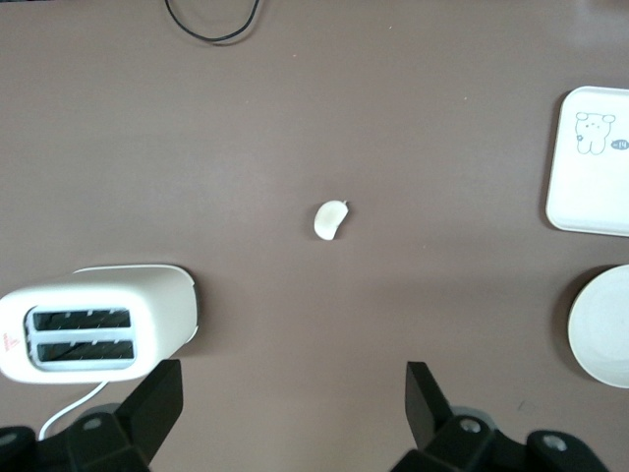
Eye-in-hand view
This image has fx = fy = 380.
What's the distance between the spot at pixel (x=586, y=23) and the spot at pixel (x=39, y=32)? Report lengths in mm.
860 millimetres
What's the distance between the spot at pixel (x=535, y=412) and the spot at pixel (x=152, y=171)? Report lengths in mm.
749 millimetres
What's the distance between the spot at pixel (x=440, y=116) and the spot at pixel (x=140, y=403)? Report lengths in mm.
596 millimetres
How much farther off is the spot at pixel (x=535, y=412) than the spot at pixel (x=140, y=403)? Report lengths in mm.
514 millimetres
From the camera, how far is the spot at pixel (x=152, y=171)? Report lengths in mm.
620 millimetres
Tell me how far into the scene the spot at pixel (x=39, y=32) sits, measured from the camera. Report lengths in mm.
609 millimetres
Find the depth of the spot at pixel (x=440, y=116). Report lengths in mm.
599 millimetres
how far away is the spot at pixel (x=586, y=23) from the camera in this shot
Report lengths in mm.
582 millimetres
